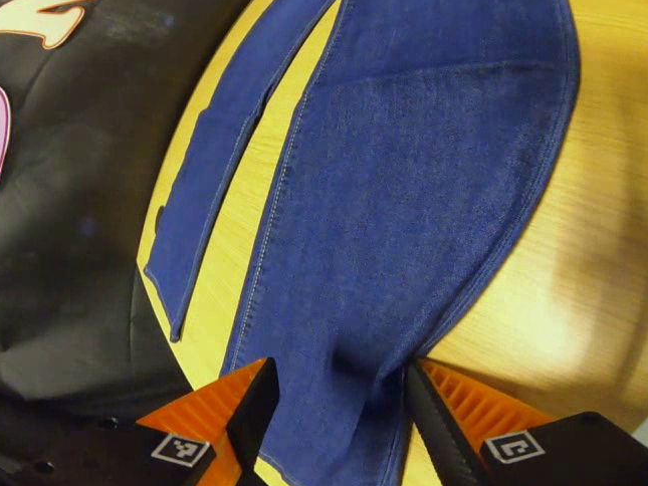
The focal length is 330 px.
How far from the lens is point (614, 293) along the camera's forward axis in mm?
77

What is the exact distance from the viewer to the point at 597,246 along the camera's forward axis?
0.084 metres

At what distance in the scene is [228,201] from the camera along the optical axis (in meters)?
0.304

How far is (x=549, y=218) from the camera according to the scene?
0.328 ft

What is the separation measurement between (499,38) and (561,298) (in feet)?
0.474

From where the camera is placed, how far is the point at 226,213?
0.998ft

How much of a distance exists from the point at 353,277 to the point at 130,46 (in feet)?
2.259

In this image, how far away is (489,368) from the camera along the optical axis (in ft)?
0.353

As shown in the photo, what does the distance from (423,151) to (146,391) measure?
2.911 ft

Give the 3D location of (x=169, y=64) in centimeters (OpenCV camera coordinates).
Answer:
(-33.6, -42.4, 52.6)

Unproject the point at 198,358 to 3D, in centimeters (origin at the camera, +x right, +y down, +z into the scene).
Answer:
(-13.9, 14.4, 31.2)

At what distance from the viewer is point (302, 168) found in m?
0.214

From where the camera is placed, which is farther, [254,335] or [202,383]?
[202,383]

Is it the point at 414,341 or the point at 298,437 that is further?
the point at 298,437

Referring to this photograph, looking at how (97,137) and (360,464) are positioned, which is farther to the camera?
(97,137)

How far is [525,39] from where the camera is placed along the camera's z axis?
10.3 cm

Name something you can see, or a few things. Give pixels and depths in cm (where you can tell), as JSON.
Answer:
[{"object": "blue jeans", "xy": [404, 170], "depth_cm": 15.3}, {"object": "yellow wooden bench", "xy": [636, 200]}]

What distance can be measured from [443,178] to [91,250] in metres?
0.713
